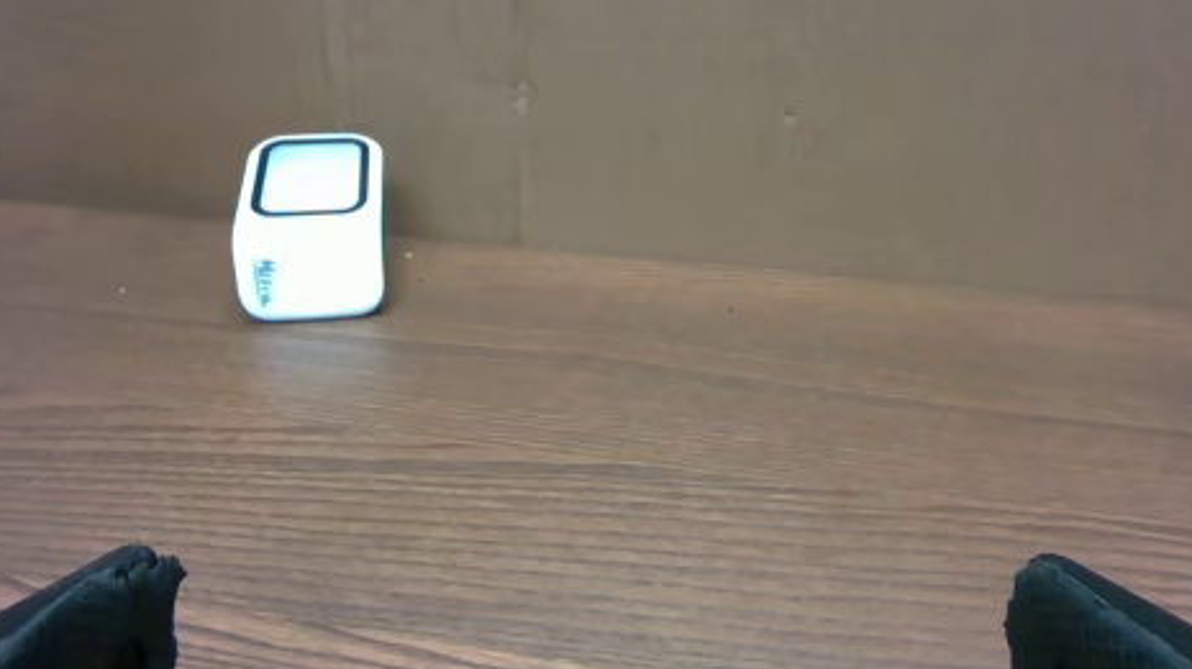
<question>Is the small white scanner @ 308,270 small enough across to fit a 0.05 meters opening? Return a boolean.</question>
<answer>False</answer>
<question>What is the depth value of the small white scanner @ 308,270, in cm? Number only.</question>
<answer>51.4</answer>
